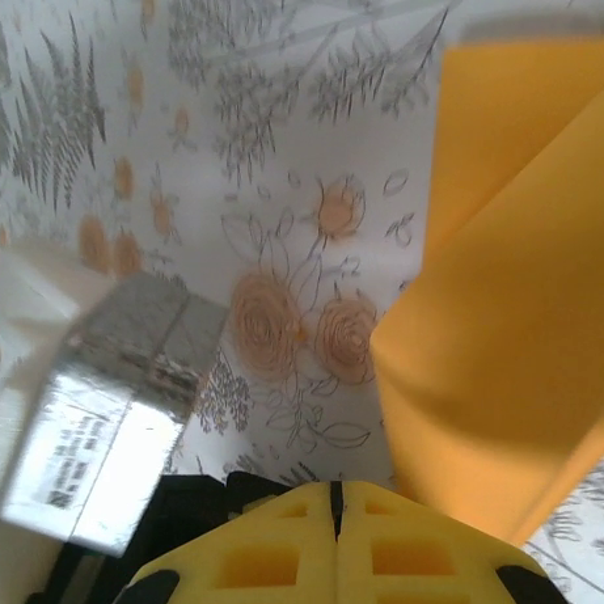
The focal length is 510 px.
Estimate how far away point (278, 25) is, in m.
0.16
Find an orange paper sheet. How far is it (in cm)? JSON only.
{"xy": [581, 275], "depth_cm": 9.2}
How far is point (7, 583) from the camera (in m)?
0.11
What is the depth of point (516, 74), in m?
0.11
